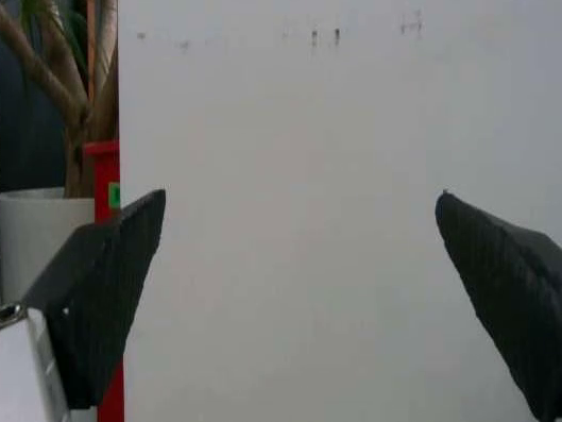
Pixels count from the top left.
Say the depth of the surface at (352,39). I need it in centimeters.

45 cm.

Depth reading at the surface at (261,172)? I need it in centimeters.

Close to 48 cm.

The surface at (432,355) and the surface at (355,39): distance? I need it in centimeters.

Estimated: 32 cm.

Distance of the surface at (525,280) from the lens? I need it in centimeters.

9 cm or so.

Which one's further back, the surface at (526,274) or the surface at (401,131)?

The surface at (401,131) is the farther one.

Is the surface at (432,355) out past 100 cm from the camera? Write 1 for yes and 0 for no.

0

